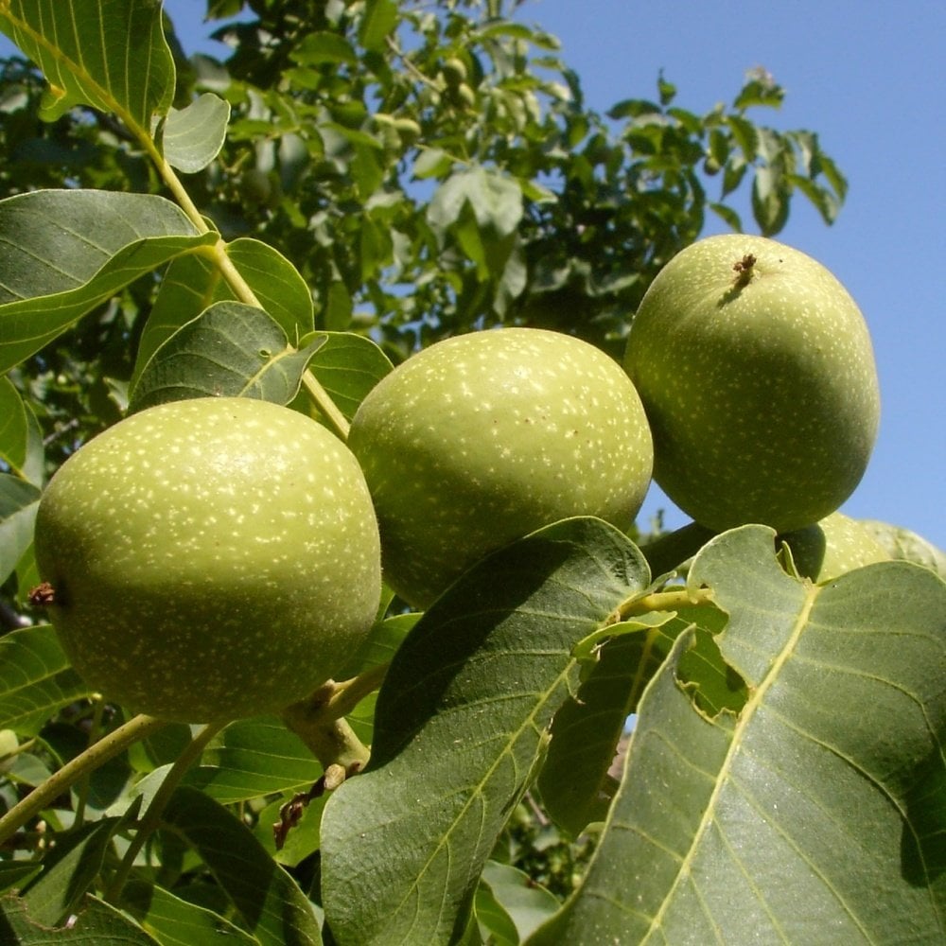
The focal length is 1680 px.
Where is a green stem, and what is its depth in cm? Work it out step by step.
Location: (239, 283)
Opposite edges: (143, 141), (347, 436)
Apparent span = √((347 − 143)² + (436 − 141)²) = 359 px
True span ≈ 5.8 cm
Distance from the camera = focal length × true span ÷ apparent span = 1680 × 5.8 ÷ 359 = 27.1 cm
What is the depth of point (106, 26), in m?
0.26
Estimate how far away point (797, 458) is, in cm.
25.0
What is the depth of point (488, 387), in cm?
23.4
